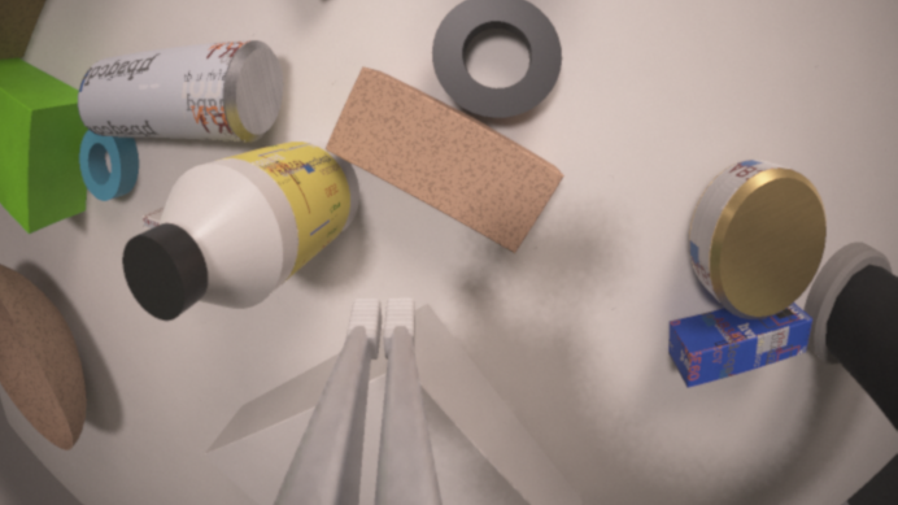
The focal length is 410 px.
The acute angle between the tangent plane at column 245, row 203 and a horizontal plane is 56°.
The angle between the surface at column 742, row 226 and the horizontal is 0°.
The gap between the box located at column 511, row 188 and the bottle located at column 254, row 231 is 0.6cm.
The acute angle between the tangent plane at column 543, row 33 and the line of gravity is 90°.
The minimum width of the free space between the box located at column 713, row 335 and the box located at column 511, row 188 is 11.3cm.
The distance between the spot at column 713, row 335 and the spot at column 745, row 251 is 5.5cm.
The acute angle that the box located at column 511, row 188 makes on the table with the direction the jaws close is 28°.
